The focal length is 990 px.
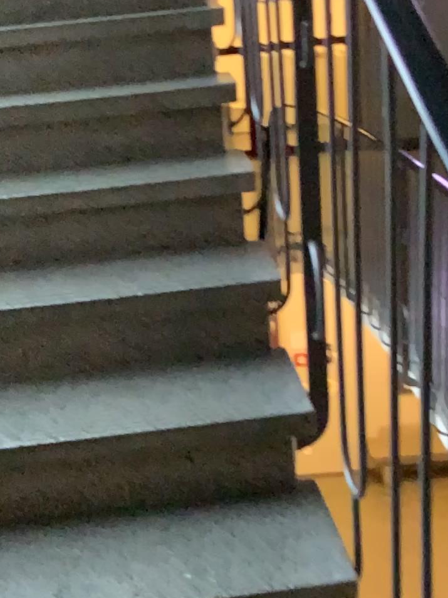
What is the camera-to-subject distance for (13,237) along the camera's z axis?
7.22ft

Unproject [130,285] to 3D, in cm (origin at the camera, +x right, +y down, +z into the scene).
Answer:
(-19, -3, 199)

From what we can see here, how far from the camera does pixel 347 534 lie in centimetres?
160

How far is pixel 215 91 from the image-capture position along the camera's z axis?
254 cm

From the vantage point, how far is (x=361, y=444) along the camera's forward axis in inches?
59.4

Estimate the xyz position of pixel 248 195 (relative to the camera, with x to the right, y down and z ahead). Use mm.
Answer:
(53, -222, 2184)

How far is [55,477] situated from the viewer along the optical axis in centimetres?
173

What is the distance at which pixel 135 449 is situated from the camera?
1721 millimetres

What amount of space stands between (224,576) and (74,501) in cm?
36

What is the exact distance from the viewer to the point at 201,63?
266 centimetres

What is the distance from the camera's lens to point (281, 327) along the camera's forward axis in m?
1.97

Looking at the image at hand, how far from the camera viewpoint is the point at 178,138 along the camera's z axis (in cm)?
249

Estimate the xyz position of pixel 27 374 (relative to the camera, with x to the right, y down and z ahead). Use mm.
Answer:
(-388, 148, 1954)
